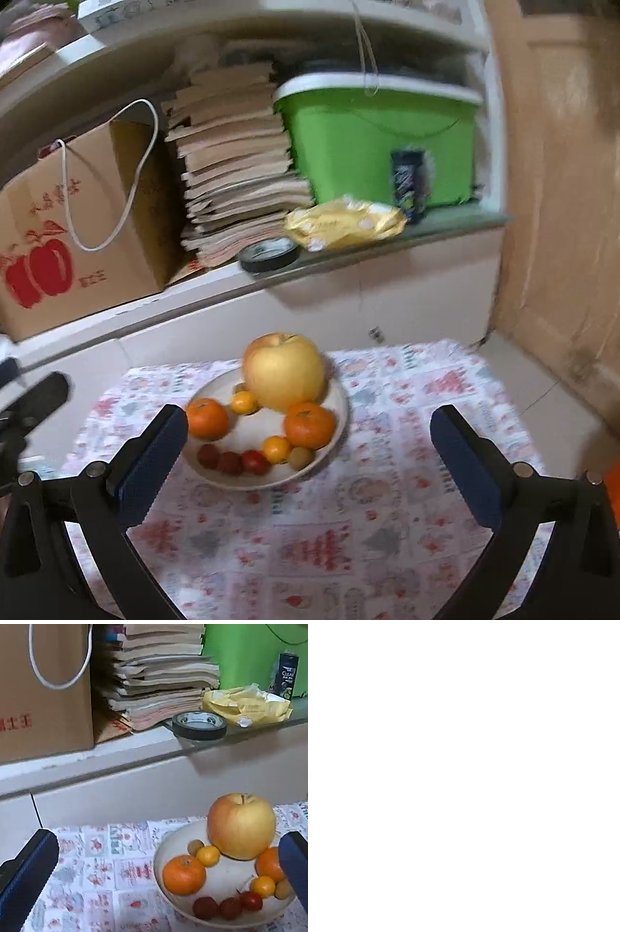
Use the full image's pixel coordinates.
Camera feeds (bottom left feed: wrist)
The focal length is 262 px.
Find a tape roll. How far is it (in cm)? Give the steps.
Location: (200, 725)
Edges: (171, 726), (227, 726)
Span in the image = 227 - 171 = 56 px
Actual span ≈ 8.9 cm
Distance = focal length × actual span / span in the image = 262 × 8.9 / 56 = 41.6 cm
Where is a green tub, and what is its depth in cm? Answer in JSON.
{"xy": [258, 638], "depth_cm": 49.0}
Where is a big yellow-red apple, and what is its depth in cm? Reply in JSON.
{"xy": [241, 826], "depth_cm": 30.1}
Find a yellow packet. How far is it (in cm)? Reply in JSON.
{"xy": [247, 704], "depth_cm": 42.5}
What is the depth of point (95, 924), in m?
0.24
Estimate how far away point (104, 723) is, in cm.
44.4
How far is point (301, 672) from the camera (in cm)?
63.5
